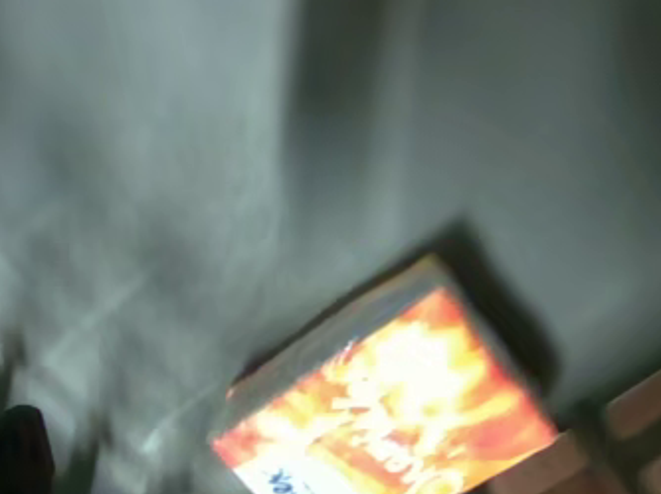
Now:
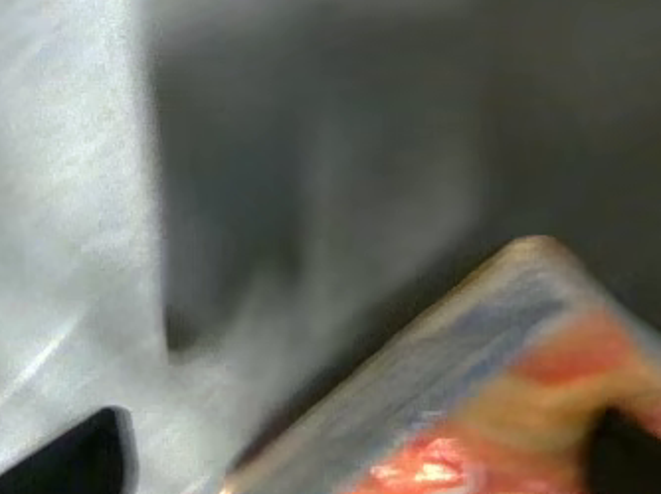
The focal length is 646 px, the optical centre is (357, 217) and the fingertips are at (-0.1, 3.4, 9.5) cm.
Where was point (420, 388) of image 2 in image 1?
[356, 324]
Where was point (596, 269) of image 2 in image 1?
[463, 280]
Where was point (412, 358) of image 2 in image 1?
[357, 310]
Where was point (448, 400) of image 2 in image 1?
[367, 332]
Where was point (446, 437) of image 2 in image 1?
[363, 353]
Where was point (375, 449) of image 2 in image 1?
[325, 356]
